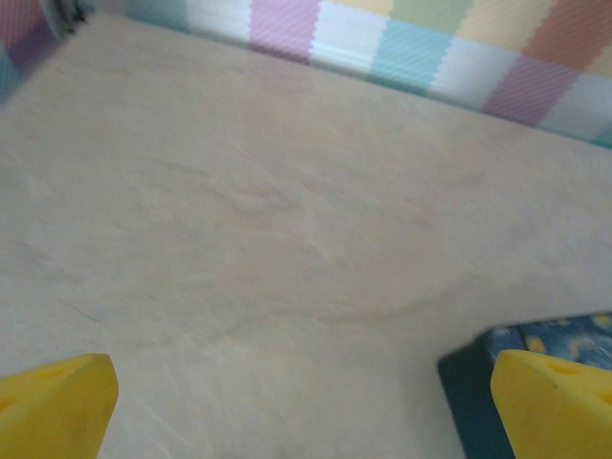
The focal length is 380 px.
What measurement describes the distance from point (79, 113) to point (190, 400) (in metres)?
0.326

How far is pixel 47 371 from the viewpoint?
8.1 cm

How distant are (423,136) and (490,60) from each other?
13.7 cm

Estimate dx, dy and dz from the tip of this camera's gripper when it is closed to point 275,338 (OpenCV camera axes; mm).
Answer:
(-21, 53, 217)

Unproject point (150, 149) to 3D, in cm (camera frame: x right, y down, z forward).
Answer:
(-15.8, -8.5, 39.4)

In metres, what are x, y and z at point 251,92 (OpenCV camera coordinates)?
(-0.061, -0.173, 0.468)

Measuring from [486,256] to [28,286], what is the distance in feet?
1.391

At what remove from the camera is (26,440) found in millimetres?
65

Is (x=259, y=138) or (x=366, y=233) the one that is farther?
(x=259, y=138)

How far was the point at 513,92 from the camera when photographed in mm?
515

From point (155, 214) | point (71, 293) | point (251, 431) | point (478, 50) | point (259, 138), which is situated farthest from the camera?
point (478, 50)

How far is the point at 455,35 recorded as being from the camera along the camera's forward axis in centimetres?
46.9

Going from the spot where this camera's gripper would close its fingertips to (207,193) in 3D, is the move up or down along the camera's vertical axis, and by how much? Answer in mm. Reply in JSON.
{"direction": "up", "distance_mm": 72}

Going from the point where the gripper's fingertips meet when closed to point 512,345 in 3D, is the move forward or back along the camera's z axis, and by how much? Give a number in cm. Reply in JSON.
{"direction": "forward", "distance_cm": 16.5}

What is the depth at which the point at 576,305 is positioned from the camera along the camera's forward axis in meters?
0.377

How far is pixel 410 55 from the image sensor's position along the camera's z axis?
1.638 ft

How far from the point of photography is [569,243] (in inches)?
16.58

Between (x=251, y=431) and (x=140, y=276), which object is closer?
(x=251, y=431)

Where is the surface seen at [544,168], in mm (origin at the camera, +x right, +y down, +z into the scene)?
(317, -81, 483)

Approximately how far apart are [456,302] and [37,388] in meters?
0.349

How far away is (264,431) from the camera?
27.2 centimetres

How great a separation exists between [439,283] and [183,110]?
338 millimetres

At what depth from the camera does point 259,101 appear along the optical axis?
1.515ft

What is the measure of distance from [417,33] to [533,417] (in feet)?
1.646

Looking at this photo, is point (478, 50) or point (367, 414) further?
point (478, 50)

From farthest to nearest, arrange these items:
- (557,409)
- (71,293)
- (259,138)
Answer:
(259,138) > (71,293) > (557,409)

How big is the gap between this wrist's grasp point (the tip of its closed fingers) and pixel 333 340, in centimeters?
23.2
